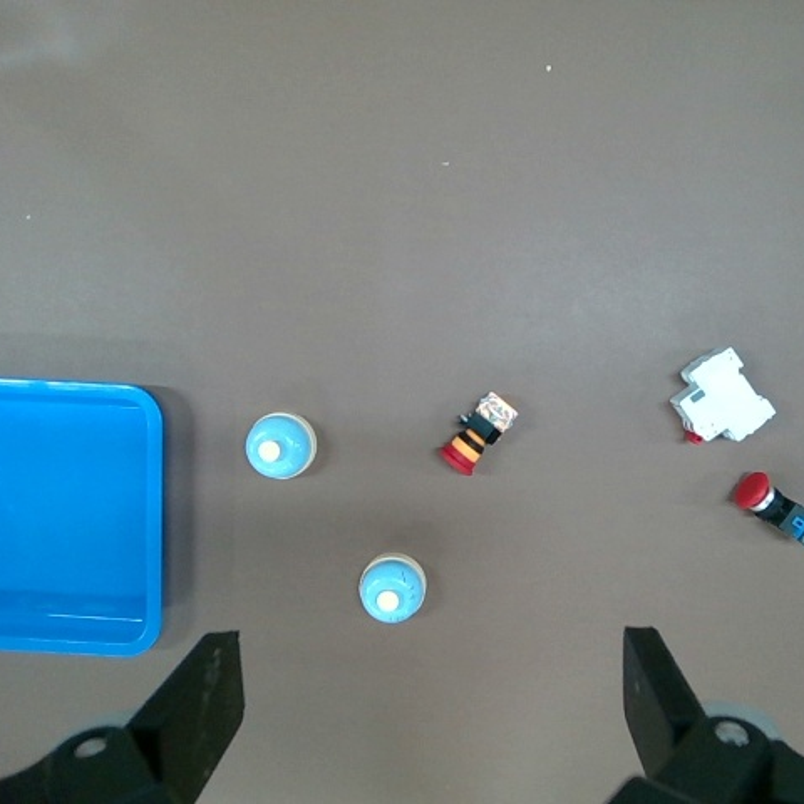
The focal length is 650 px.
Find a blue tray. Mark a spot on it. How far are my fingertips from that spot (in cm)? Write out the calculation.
Where the fingertips would meet: at (431, 640), depth ≈ 16.4 cm
Blue tray: at (47, 468), depth ≈ 63.2 cm
Forward = object depth - fingertip depth = 63.2 - 16.4 = 46.8 cm
Right of the fingertips ≈ -40.9 cm
Down from the fingertips ≈ 0.3 cm
Straight-line distance = sqrt(forward^2 + right^2 + down^2) = sqrt(46.8^2 + (-40.9)^2 + 0.3^2) = 62.2 cm
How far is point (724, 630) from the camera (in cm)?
62.8
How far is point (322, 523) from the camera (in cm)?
63.3
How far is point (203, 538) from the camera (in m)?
0.638
